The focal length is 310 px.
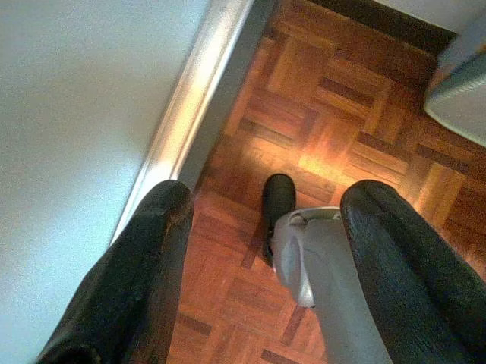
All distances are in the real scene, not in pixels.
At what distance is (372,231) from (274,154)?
599 mm

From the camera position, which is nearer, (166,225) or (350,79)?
(166,225)

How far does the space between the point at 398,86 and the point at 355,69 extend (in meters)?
0.10

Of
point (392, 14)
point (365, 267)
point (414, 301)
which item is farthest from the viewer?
point (392, 14)

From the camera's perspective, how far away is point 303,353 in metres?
0.69

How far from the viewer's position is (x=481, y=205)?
0.68 meters

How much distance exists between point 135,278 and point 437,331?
0.06 meters

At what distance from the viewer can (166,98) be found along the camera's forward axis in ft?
1.69

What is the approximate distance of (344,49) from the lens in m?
0.67

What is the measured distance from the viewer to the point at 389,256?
0.07 meters

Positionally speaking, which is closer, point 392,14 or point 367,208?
point 367,208

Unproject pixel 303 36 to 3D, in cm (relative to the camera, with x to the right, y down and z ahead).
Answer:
(13.0, -31.8, 66.1)

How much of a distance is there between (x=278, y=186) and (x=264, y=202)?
0.05 meters

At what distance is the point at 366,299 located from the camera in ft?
0.28

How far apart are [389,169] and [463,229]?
0.22m

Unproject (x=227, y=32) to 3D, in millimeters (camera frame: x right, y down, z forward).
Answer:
(-29, -273, 554)

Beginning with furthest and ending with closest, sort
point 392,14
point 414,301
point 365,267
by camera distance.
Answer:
1. point 392,14
2. point 365,267
3. point 414,301

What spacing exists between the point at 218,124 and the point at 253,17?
0.740 feet

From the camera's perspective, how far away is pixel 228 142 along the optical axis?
67.3 centimetres

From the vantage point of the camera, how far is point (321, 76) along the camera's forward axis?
0.67 metres

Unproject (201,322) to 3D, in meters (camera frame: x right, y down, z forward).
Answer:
(-0.094, 0.314, 0.682)

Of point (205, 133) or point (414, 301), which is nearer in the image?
point (414, 301)

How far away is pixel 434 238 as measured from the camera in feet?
0.23
